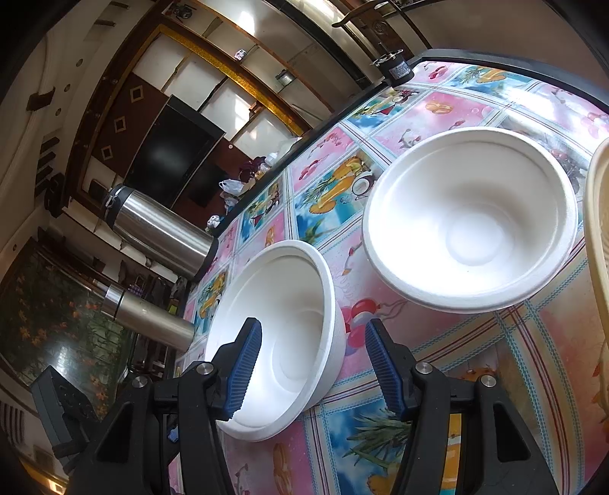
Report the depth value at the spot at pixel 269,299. Depth: 0.21 meters.
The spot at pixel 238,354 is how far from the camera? Looks like 0.09 meters.
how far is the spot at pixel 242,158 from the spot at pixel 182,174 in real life About 0.63 meters apart.
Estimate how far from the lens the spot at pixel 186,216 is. 2.43 meters, roughly.
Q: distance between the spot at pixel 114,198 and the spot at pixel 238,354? I'd say 0.49 meters.
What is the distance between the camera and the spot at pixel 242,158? The spot at pixel 242,158 sits about 2.12 meters away.
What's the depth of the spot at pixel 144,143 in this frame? Roughly 1.63 meters from the viewpoint.
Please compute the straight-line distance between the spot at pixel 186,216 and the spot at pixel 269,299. Around 2.69 meters.
